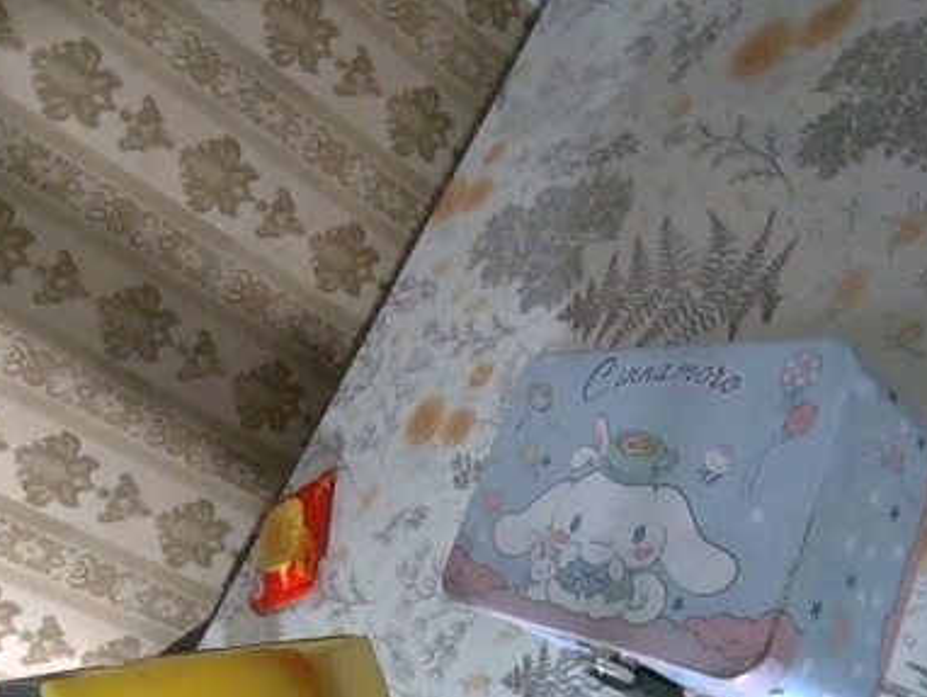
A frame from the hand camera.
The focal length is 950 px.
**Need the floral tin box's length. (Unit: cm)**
18.1 centimeters

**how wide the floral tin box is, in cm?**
12.7 centimeters

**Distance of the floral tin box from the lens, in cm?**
34.4 centimeters

